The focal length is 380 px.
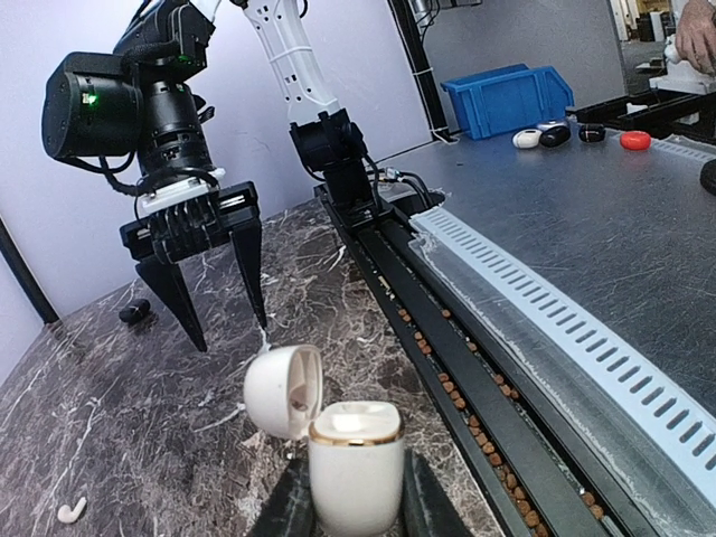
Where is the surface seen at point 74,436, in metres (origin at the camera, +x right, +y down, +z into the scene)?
(-0.292, 0.177, 0.309)

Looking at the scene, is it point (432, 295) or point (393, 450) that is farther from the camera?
point (432, 295)

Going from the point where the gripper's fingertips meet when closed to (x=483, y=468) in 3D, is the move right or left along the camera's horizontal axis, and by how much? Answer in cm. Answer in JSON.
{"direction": "right", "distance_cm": 6.9}

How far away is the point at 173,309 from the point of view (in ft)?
0.801

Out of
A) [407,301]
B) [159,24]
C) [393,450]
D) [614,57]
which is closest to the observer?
[393,450]

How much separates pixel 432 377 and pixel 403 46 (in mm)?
697

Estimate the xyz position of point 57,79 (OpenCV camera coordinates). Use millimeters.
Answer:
(-193, -126, 181)

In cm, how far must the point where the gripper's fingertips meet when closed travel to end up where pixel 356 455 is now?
2.6

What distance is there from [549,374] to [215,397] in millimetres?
260

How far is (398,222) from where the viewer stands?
49.5cm

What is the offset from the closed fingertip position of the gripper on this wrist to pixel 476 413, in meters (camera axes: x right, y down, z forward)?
(0.074, 0.032, 0.119)

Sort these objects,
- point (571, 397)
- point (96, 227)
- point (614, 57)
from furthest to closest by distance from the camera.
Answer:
1. point (614, 57)
2. point (96, 227)
3. point (571, 397)

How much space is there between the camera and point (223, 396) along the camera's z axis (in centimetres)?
30.1

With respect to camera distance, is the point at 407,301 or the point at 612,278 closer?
the point at 612,278

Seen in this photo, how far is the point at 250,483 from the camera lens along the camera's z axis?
21.5 centimetres

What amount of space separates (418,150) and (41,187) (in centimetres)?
83.1

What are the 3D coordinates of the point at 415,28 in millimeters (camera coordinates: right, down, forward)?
(133, -483, 657)

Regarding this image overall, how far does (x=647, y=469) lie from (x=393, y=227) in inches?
15.27

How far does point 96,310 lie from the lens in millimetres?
631

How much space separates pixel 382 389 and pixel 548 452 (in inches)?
4.71

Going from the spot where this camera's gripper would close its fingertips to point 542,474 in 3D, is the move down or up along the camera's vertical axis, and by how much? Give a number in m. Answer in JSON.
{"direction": "down", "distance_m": 0.050}

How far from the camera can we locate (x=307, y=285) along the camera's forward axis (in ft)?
1.383

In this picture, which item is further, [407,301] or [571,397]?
[407,301]

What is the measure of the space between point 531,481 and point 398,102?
29.20 inches

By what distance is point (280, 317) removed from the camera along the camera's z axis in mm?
382

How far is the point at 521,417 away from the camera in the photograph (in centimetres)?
19.4

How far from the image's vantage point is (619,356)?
0.193 meters
